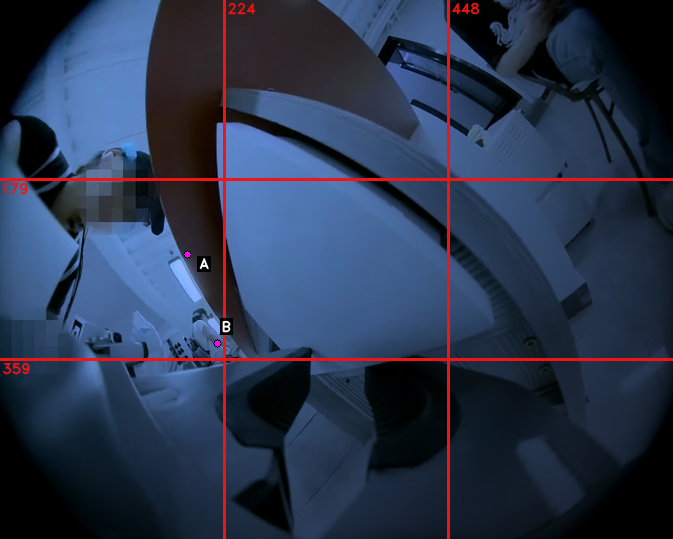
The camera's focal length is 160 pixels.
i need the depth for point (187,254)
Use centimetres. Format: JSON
{"value_cm": 11.1}
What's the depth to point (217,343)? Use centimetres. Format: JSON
{"value_cm": 134.0}
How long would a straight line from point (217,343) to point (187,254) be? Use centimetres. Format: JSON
{"value_cm": 185.2}
